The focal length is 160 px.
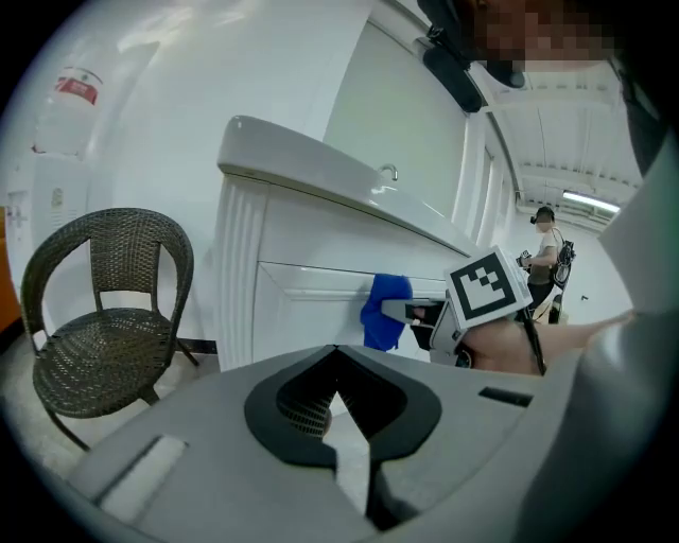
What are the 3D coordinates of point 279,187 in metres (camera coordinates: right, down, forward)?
(-0.066, -0.091, 0.164)

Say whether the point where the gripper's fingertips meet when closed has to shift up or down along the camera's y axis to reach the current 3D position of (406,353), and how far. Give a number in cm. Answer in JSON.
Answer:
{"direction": "down", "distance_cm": 22.5}

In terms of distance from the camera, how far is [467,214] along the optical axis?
1.50 meters

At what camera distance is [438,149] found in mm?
1197

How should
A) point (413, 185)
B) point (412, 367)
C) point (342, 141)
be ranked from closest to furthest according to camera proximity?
point (412, 367), point (342, 141), point (413, 185)

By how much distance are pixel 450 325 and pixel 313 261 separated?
0.18 m

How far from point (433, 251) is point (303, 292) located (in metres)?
0.31

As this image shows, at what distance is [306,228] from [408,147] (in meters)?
1.38

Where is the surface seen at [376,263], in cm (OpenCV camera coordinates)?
(6.5, -0.7, 27.1)

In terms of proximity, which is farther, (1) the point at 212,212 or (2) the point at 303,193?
(1) the point at 212,212

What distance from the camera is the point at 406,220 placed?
235mm

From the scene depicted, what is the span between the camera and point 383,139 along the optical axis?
929 mm

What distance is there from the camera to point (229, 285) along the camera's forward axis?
168 millimetres

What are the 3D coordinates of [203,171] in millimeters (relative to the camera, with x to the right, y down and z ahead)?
(-533, -382, 462)

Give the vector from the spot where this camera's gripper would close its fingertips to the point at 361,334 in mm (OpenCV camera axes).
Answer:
(39, 86, 208)

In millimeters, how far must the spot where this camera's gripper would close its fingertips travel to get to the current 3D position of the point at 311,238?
137

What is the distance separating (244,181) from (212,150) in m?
0.63

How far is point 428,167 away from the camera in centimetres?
119.4

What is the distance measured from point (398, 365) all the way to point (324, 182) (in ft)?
0.55

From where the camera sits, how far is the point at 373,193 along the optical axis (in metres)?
0.19

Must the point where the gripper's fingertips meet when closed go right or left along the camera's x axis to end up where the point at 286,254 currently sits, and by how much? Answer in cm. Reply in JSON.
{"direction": "left", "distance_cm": 7.2}

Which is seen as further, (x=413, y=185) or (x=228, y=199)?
(x=413, y=185)

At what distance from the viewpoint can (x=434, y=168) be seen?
1.24 metres

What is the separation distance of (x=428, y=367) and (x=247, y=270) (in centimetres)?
19.2

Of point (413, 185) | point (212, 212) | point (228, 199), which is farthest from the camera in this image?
point (413, 185)

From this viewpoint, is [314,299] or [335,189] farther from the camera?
[314,299]

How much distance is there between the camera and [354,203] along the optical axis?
0.19 m
